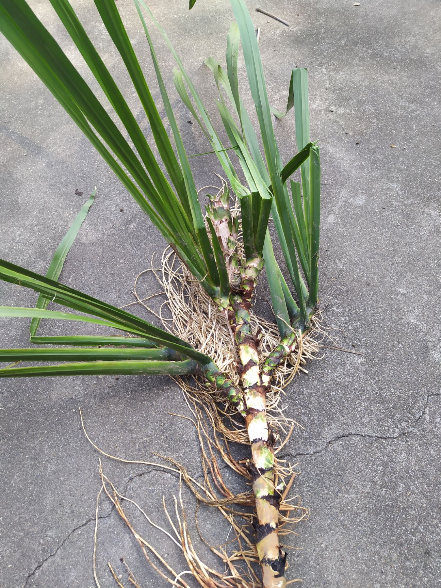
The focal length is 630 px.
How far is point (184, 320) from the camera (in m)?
0.65
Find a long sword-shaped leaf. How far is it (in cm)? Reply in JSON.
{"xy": [303, 136], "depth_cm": 56.0}
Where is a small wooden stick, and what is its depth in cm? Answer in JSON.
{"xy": [272, 16], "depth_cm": 103.1}
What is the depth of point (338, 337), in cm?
63.7
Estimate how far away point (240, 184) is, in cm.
54.1
